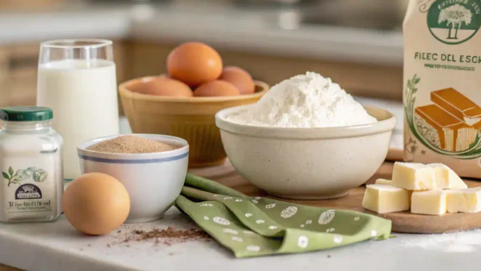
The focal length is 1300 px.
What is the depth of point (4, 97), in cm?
233.8
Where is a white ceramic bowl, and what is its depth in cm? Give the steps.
Pixel: (306, 155)
Endpoints: (226, 154), (386, 154)
Size in pixels = 386 - 226 = 160 px
Actual size ≈ 14.2 cm
Depth = focal length * actual size / size in pixels = 1300 * 14.2 / 160 = 115.4 cm
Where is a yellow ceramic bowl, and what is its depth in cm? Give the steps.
Pixel: (184, 118)
Endpoints: (123, 108), (256, 102)
Size in pixels = sqrt((256 - 123)^2 + (108 - 102)^2) = 133 px
Actual size ≈ 13.3 cm
Depth = focal length * actual size / size in pixels = 1300 * 13.3 / 133 = 130.0 cm
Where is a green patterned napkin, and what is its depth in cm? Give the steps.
Pixel: (273, 222)
Endpoints: (176, 203), (386, 238)
Size in pixels = sqrt((386 - 176)^2 + (238 - 203)^2) = 213 px
Actual size ≈ 18.0 cm
Depth = focal length * actual size / size in pixels = 1300 * 18.0 / 213 = 109.9 cm
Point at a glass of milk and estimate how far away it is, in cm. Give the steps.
Pixel: (79, 92)
Endpoints: (76, 39), (79, 174)
Size in pixels = sqrt((79 - 76)^2 + (174 - 39)^2) = 135 px
Actual size ≈ 13.1 cm
Depth = focal length * actual size / size in pixels = 1300 * 13.1 / 135 = 126.1 cm
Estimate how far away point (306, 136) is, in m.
1.141
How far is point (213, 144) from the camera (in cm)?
131.1
